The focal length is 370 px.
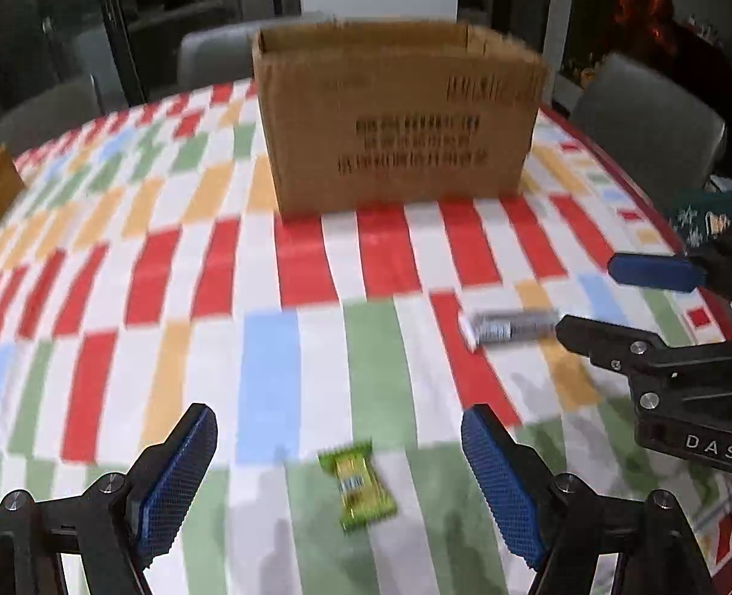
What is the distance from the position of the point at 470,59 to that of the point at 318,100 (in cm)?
11.7

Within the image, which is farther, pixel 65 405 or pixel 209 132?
pixel 209 132

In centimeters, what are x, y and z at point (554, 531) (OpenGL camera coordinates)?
(4.3, -5.1, -6.3)

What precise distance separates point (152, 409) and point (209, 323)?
0.08 metres

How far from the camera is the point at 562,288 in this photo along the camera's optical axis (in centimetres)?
27.8

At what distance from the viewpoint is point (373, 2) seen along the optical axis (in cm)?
104.9

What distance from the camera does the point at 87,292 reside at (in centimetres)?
27.2

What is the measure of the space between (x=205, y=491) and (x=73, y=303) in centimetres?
22.2

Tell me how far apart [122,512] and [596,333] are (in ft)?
0.56

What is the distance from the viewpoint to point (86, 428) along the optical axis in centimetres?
19.4

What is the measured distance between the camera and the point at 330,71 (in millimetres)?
219

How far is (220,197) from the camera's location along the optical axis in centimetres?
35.0

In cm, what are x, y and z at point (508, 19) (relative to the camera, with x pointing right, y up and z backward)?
(132.4, 248.3, -247.3)

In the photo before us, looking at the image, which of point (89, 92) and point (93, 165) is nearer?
point (93, 165)

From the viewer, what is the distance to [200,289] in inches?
10.75

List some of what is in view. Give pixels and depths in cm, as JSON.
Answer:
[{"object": "cardboard box", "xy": [397, 140], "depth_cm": 27.4}, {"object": "green snack packet", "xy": [358, 484], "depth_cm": 17.5}, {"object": "silver bar", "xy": [509, 326], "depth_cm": 23.6}]

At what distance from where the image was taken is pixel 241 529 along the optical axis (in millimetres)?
166
